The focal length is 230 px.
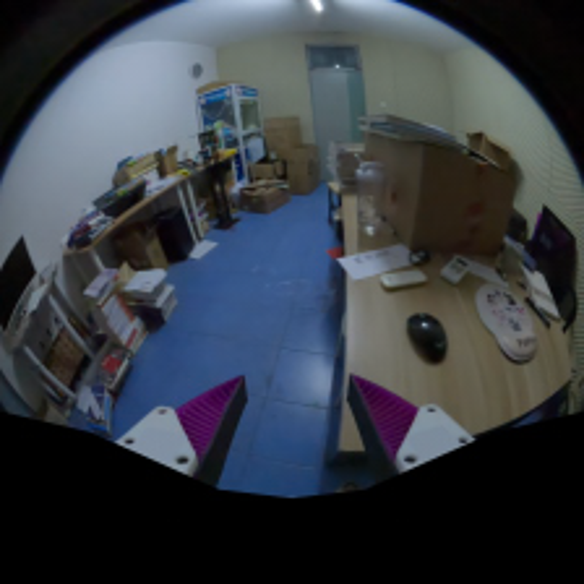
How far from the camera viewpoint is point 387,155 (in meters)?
0.576

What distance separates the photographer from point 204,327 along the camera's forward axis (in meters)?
1.381

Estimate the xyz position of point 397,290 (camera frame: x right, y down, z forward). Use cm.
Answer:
(23.1, -0.2, 46.6)

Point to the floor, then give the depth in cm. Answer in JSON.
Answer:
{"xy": [248, 314], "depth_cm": 144.6}

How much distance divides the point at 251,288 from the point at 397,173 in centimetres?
129.1

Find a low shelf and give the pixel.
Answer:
(79, 327)

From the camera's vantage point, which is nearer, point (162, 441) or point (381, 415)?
point (162, 441)

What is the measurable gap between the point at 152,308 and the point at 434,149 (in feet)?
5.510

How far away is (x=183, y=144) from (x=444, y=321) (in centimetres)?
336.7

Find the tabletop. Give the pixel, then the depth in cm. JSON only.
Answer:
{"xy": [392, 353], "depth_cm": 35.3}

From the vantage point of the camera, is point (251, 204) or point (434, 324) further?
point (251, 204)

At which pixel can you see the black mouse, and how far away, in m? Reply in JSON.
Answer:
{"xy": [426, 335], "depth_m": 0.338}

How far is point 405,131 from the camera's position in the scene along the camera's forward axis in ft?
1.272

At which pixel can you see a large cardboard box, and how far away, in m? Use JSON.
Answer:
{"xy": [449, 189], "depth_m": 0.432}

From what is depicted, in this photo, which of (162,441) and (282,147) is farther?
(282,147)

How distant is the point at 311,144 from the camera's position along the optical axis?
310.1 cm

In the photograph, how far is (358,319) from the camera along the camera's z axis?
0.419m

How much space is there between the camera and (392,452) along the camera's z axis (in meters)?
0.069

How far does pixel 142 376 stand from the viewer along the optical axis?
1.097m

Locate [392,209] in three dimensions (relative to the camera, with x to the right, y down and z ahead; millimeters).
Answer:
(316, -258, 641)

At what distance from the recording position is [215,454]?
0.080 metres

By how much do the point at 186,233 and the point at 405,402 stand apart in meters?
2.325
